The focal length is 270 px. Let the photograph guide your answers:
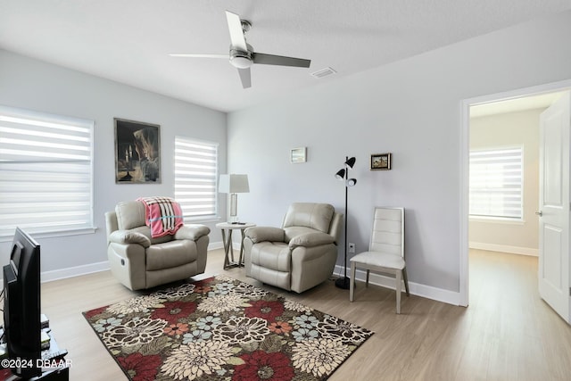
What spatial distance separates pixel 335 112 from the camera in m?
3.74

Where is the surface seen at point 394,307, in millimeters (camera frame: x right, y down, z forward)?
(1088, 1164, 2689)

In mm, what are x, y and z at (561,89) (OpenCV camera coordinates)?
(2354, -859, 2303)

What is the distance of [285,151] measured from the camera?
171 inches

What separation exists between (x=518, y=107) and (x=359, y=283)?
4234 millimetres

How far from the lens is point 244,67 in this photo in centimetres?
228

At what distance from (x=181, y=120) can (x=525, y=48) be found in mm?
4582

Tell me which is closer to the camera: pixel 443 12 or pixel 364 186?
pixel 443 12

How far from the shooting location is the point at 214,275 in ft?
11.8

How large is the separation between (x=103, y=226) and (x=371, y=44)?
4111mm

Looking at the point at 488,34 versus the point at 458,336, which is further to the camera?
the point at 488,34

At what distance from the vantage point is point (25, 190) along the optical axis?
126 inches

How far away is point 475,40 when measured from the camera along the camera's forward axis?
2.67 meters

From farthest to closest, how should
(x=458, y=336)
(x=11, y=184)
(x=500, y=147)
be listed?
(x=500, y=147), (x=11, y=184), (x=458, y=336)

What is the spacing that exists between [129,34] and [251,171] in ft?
8.94

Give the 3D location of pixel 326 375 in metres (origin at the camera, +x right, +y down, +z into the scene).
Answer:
(0.25, 1.16, 1.70)

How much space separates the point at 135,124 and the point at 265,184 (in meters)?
2.21

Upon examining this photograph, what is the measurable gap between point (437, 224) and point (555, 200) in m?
1.04

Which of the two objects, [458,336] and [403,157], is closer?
[458,336]

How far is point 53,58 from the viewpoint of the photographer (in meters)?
3.18

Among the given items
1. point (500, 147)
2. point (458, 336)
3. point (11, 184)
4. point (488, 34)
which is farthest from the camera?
point (500, 147)

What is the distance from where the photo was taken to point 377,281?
3.32 metres

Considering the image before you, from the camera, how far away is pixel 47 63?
3303 mm
